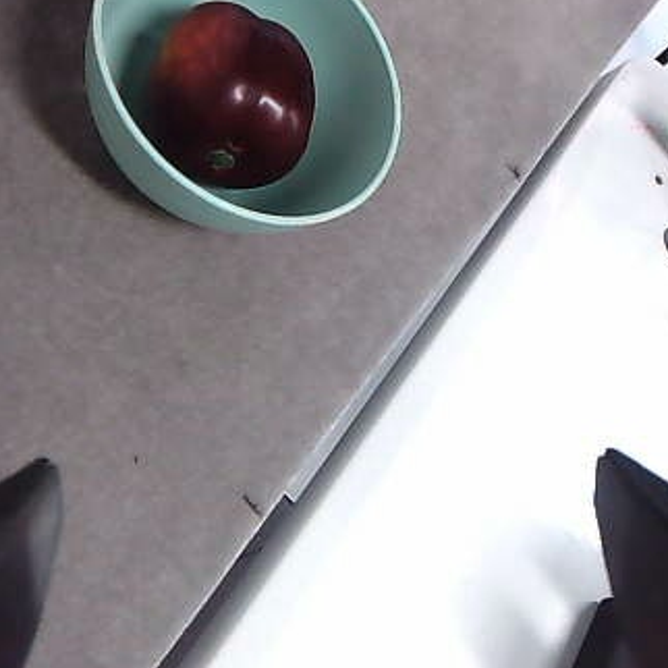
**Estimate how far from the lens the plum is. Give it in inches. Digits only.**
12.6

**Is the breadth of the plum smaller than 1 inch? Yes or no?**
No.

